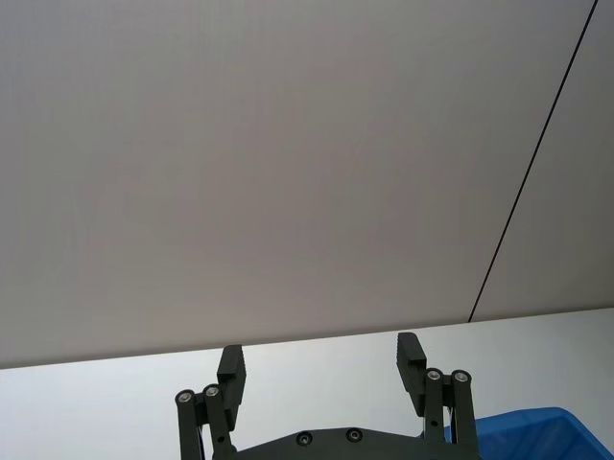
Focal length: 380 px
The spot at pixel x=58, y=125 is how far from the camera, in cm? Just the number.
32.0
The spot at pixel x=276, y=312 is how far from the camera, in cm? Just the number.
47.8
The spot at pixel x=382, y=279 is how far from the camera, in cm? Just the number.
50.3
The spot at pixel x=529, y=263 is how far from the camera, in cm? Just the number.
57.2
The spot at pixel x=135, y=410 is how far from the camera, in cm? Just the number.
37.3
The spot at pixel x=46, y=347 is how far from the camera, in cm? Just the number.
40.7
